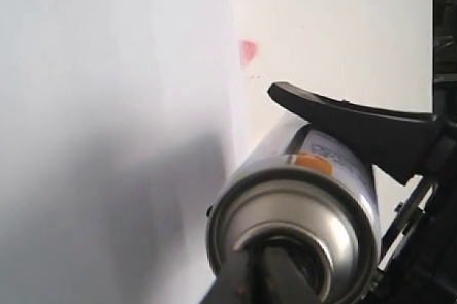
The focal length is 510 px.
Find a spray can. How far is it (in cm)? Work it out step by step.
Pixel: (301, 195)
Edge pixels: (226, 185), (380, 237)
Size in pixels = √((380 - 226)² + (237 - 185)²) = 163 px
Real size ≈ 4.7 cm
Distance from the camera = focal length × real size / size in pixels = 510 × 4.7 / 163 = 14.7 cm
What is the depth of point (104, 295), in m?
0.24
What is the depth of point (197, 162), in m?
0.29
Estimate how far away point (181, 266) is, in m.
0.28
